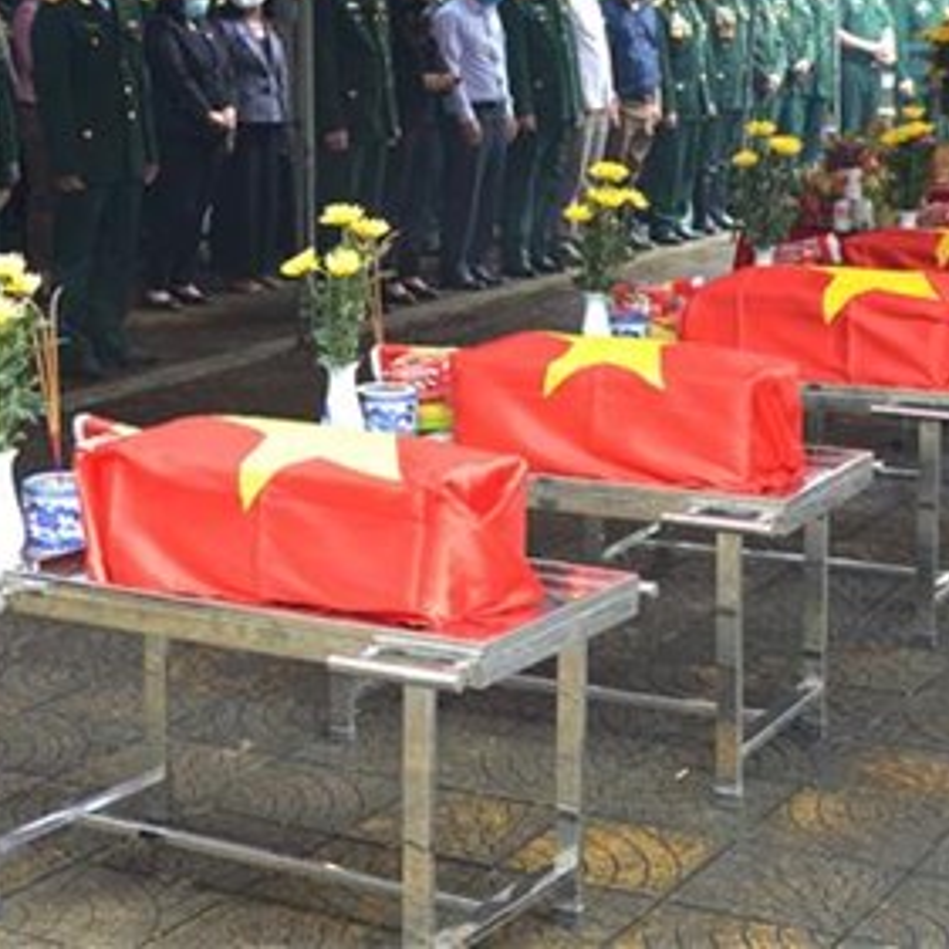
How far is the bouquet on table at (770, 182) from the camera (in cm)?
583.2
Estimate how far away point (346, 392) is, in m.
4.031
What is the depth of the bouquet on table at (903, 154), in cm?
664.5
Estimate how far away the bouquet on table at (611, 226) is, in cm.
495.7
